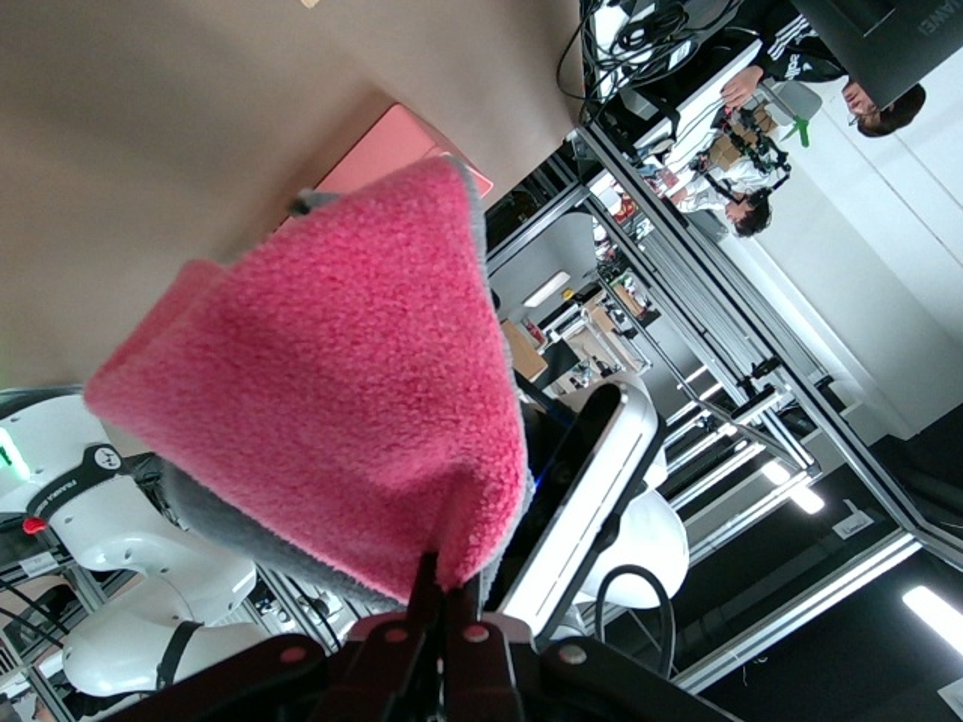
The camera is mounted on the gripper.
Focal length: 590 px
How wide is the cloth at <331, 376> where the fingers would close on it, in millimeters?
It's about 87 mm across.
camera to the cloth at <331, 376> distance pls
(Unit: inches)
5.8 in.
